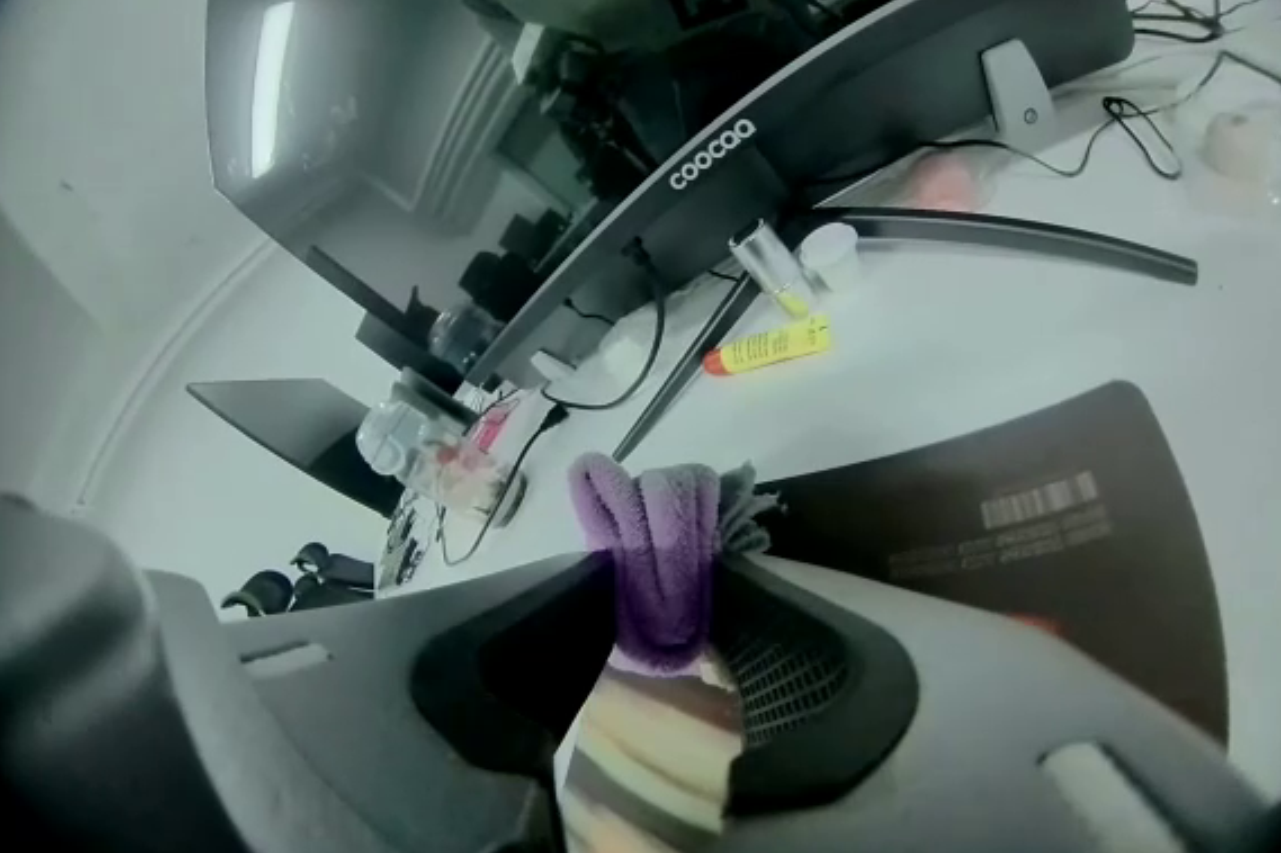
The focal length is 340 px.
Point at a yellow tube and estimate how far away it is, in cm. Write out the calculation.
Location: (768, 347)
Endpoints: (703, 364), (829, 332)
Apparent span = sqrt((829 - 703)^2 + (364 - 332)^2) = 130 px
Real span ≈ 7.9 cm
Distance from the camera = focal length * real span / apparent span = 340 * 7.9 / 130 = 20.7 cm
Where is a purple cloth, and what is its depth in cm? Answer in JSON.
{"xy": [654, 539], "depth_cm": 10.1}
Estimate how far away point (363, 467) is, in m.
0.420
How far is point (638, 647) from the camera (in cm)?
9.5
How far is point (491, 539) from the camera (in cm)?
35.1
